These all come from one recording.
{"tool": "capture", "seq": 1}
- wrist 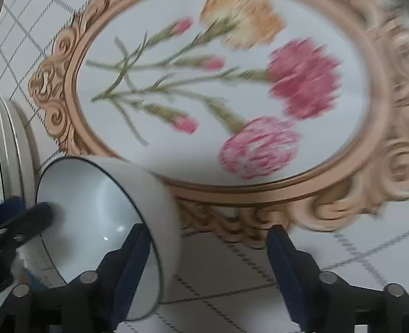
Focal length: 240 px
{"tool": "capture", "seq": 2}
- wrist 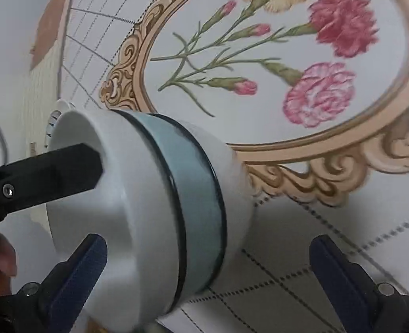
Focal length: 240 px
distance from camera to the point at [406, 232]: 9.8 cm.
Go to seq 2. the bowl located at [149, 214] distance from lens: 7.5 cm.
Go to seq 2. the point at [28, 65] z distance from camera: 57.3 cm.
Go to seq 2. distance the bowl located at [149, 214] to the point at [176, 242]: 1.5 cm.
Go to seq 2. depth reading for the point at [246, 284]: 16.8 cm.
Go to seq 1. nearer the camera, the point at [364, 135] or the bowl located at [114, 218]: The point at [364, 135].
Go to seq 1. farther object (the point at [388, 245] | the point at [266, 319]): The point at [266, 319].
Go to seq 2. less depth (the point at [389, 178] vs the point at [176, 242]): The point at [176, 242].
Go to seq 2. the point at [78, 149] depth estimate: 8.3 cm.
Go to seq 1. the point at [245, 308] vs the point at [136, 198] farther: The point at [245, 308].
